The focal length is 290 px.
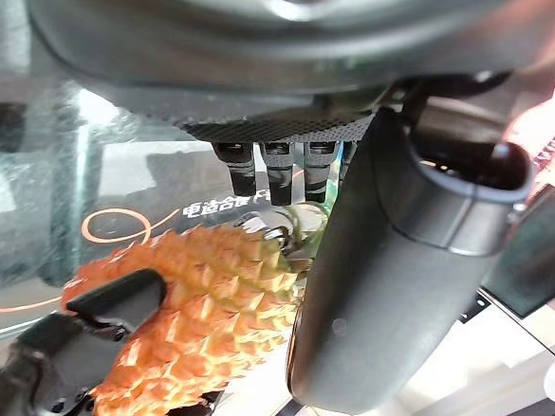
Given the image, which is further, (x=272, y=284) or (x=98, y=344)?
(x=272, y=284)

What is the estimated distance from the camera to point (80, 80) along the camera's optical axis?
0.190 feet

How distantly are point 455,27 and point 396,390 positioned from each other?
8.9cm

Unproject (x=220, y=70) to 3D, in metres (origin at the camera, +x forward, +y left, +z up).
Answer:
(0.053, 0.010, 0.024)

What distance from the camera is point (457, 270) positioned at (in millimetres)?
54

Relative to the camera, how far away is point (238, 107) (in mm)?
62

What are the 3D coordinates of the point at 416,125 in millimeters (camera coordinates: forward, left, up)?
(54, -26, 16)

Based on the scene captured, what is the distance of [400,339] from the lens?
2.60 inches

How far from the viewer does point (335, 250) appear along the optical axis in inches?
2.67

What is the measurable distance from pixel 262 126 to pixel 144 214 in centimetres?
34.1

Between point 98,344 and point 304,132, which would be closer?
point 304,132

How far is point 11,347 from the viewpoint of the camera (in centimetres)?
11.3

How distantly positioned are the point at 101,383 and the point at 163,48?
147mm

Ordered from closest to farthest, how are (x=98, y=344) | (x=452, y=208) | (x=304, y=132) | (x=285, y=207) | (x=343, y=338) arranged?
(x=452, y=208) < (x=343, y=338) < (x=304, y=132) < (x=98, y=344) < (x=285, y=207)

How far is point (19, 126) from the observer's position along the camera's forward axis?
240 mm

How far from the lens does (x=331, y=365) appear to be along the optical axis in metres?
0.077

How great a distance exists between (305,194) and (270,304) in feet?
0.230

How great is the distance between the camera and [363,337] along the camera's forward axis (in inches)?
2.70

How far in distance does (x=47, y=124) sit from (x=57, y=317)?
19.7 centimetres

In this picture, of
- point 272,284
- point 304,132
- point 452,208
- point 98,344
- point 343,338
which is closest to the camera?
point 452,208

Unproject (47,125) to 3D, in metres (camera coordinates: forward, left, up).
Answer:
(0.252, 0.186, 0.066)

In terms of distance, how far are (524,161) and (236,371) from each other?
16.2cm

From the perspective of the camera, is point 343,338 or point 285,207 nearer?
point 343,338
